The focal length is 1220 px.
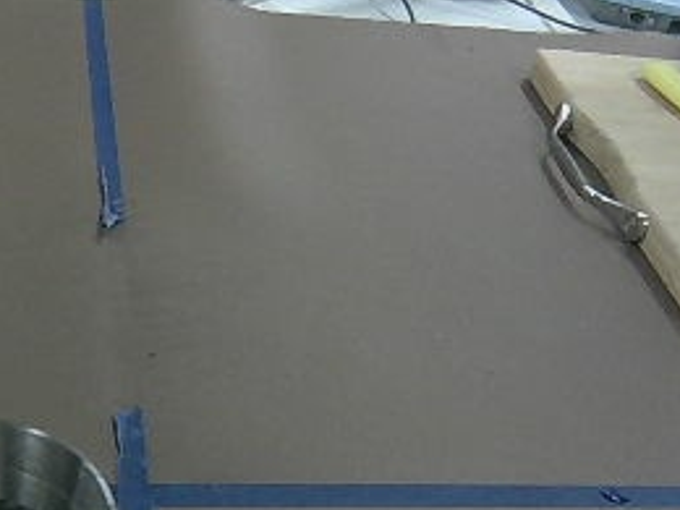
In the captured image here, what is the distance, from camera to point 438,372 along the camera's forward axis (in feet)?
1.455

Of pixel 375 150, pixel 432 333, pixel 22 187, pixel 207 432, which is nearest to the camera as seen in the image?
pixel 207 432

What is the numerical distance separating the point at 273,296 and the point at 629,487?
0.149m

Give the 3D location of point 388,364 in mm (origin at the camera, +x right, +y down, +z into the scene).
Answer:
(18, 40, 442)

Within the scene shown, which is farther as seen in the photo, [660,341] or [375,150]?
[375,150]

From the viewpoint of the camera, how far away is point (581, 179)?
22.54 inches

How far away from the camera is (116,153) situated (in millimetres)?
543

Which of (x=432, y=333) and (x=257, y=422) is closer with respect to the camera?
(x=257, y=422)

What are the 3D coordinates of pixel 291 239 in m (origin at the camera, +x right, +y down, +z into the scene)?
(-0.020, -0.006, 0.506)

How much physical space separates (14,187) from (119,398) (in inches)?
5.59

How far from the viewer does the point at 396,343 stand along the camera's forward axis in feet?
1.492

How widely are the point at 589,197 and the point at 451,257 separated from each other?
89 mm

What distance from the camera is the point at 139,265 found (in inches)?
18.47

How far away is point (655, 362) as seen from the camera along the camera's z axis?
1.558 feet

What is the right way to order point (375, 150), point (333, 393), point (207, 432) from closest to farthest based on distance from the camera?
point (207, 432) → point (333, 393) → point (375, 150)

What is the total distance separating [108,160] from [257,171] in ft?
0.218

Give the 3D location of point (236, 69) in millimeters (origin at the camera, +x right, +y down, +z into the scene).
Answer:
(-54, -95, 638)

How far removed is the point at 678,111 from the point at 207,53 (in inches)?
9.52

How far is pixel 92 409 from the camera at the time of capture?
1.285 feet

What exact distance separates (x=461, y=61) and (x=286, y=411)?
34.1 centimetres

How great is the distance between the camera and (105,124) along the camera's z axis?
56.3 centimetres

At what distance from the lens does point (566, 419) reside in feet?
1.423

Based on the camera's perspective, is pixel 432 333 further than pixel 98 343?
Yes
